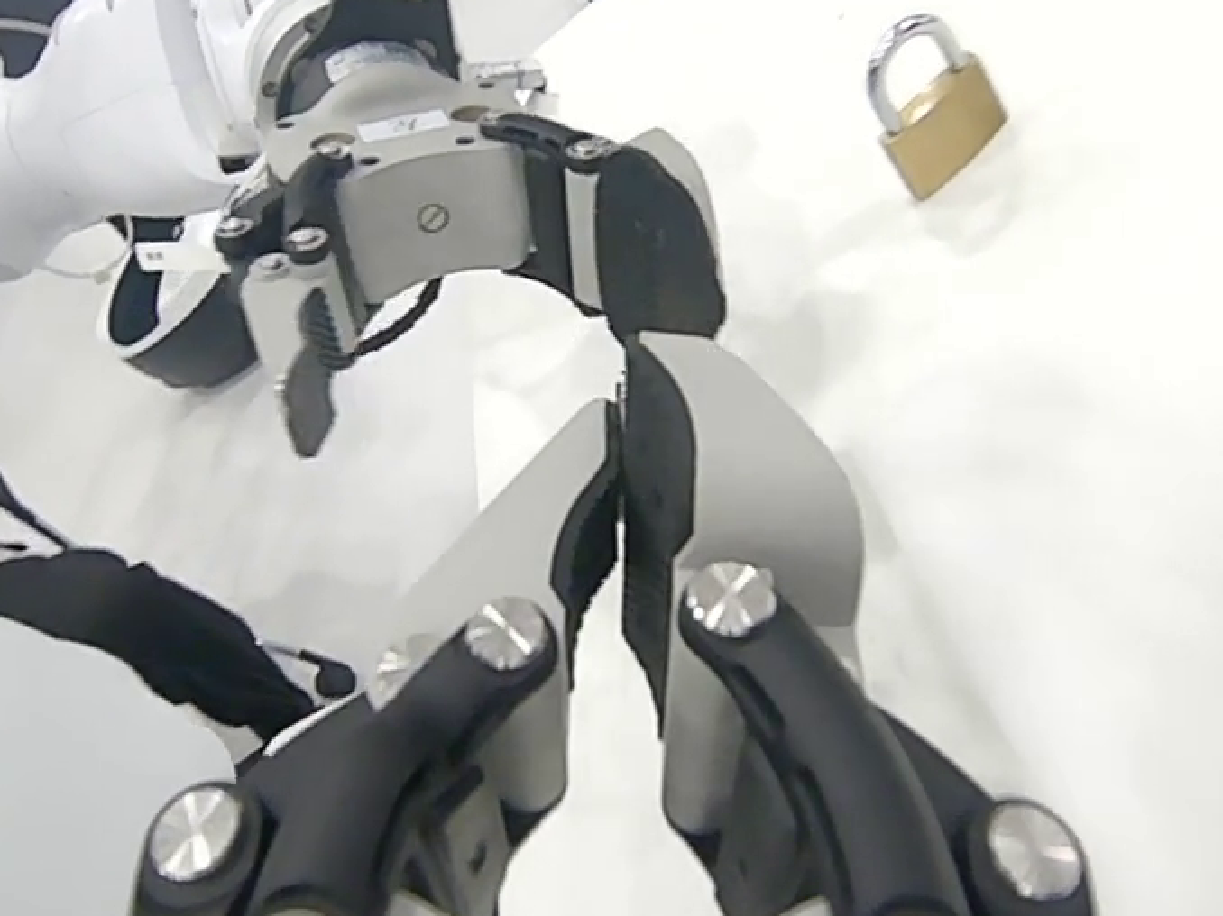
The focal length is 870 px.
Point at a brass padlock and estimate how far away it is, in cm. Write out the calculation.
Location: (951, 118)
Edges: (884, 127), (984, 68)
Span in the image = sqrt((984 - 884)**2 + (127 - 68)**2) = 116 px
True span ~ 3.9 cm
Depth = focal length * true span / span in the image = 870 * 3.9 / 116 = 29.2 cm
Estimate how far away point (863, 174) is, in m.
0.352
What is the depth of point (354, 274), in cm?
22.7
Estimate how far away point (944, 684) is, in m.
0.229
